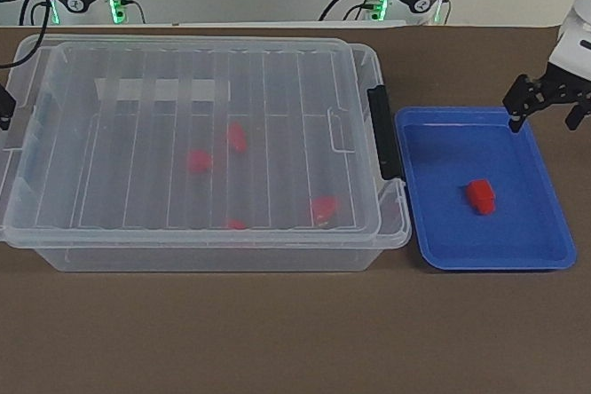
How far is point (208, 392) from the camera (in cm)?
80.2
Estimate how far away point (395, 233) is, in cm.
77.5
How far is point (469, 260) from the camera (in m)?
0.910
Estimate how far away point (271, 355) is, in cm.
83.8
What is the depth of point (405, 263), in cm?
92.5
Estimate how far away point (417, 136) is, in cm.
107.0
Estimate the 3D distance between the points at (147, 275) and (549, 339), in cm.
64.9
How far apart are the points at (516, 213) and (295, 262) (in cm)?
41.2
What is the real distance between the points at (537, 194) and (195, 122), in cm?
63.5
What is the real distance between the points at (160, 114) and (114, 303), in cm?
31.3
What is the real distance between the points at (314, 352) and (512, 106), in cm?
47.2
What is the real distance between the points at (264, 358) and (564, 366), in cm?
45.7
